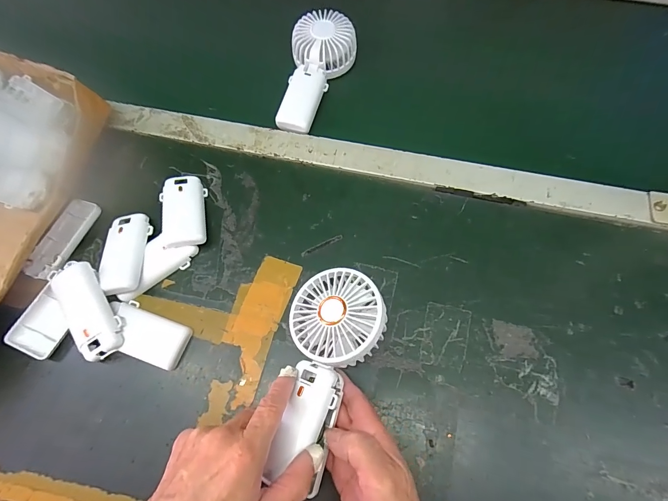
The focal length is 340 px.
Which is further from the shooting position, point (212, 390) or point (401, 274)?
point (401, 274)

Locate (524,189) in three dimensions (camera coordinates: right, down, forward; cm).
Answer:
(22.3, -7.1, 40.5)

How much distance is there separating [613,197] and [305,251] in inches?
13.96

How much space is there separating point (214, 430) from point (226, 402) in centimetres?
10.1

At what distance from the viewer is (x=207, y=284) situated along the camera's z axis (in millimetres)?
372

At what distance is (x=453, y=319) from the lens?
1.175 ft

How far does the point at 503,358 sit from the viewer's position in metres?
0.343

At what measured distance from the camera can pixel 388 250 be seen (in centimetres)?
39.1

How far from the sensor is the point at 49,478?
1.000 feet

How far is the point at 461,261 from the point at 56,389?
431 mm

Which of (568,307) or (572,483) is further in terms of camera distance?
(568,307)

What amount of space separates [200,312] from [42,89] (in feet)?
1.121

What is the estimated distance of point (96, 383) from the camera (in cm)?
33.6

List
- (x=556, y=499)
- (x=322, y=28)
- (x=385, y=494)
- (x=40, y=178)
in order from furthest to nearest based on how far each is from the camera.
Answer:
(x=322, y=28), (x=40, y=178), (x=556, y=499), (x=385, y=494)

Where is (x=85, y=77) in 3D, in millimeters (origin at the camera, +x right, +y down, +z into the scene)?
(-587, -409, 808)

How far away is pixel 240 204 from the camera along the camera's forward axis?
0.409 m

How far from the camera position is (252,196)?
16.31 inches

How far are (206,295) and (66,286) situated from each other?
0.429ft

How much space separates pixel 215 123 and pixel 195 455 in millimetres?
375

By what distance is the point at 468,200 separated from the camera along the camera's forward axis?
409 millimetres

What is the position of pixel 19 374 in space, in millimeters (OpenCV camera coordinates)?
(-309, 122, 337)

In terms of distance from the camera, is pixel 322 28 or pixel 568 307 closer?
pixel 568 307

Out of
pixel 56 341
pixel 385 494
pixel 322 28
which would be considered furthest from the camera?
pixel 322 28
